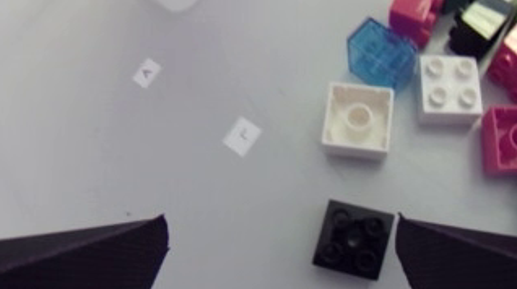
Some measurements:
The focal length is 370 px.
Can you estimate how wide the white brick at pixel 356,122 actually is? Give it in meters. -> Measured across, the white brick at pixel 356,122 comes to 0.033 m.
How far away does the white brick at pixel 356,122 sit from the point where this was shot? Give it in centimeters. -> The camera is separated from the white brick at pixel 356,122 by 18.1 cm.
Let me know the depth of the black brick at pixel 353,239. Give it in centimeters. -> The black brick at pixel 353,239 appears at a camera distance of 16.1 cm.
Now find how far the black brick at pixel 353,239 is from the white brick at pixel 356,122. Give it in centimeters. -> The direct distance between the white brick at pixel 356,122 and the black brick at pixel 353,239 works out to 5.7 cm.
